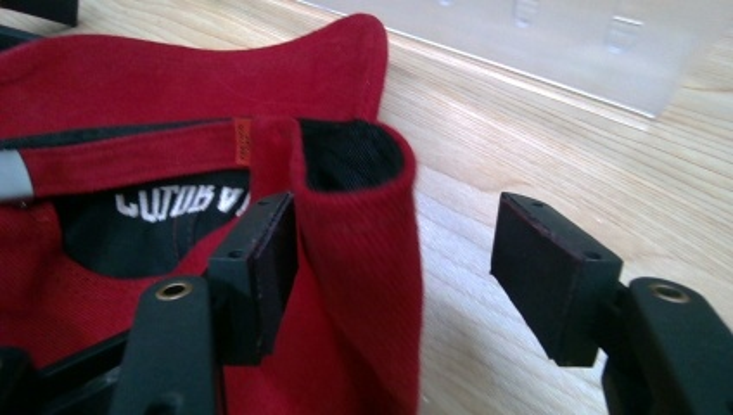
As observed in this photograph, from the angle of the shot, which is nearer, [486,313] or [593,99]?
[486,313]

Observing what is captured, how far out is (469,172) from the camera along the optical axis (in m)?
0.160

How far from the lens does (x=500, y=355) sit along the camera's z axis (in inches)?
4.83

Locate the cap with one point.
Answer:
(363, 260)

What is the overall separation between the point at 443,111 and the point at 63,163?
0.160 m

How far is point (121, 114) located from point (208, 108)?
41mm

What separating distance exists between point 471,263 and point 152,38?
239mm

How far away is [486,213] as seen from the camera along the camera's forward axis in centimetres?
15.0

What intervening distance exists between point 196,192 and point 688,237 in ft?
0.625

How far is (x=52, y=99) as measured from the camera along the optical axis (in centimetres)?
17.7

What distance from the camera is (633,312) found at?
0.063 meters

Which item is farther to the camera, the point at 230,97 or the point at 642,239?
the point at 230,97

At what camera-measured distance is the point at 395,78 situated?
0.194 m

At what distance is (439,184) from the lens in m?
0.159

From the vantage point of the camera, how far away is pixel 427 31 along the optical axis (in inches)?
7.90

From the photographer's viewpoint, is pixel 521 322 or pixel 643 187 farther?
pixel 643 187

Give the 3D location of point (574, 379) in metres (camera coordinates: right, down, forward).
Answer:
(0.065, 0.054, 0.117)

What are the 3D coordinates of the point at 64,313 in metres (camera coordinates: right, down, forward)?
(-0.103, 0.036, 0.127)
